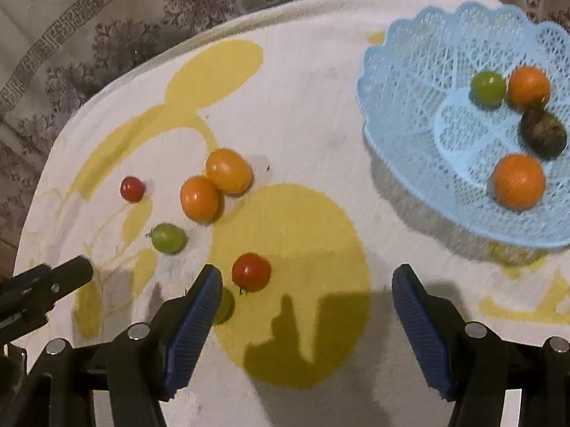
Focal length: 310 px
Take the dark fruit located at (543, 133) as the reference point: in the frame, is the red tomato located at (250, 269) up or down from it? Return JSON.
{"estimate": "down"}
From the camera's view, to reach the dark fruit located at (543, 133), which way must the light blue lattice basket located at (442, 147) travel horizontally? Return JSON.
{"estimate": "right"}
Should the red tomato located at (250, 269) go down or up in the frame in order to reach the green tomato located at (487, 84)? Return JSON.
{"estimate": "up"}
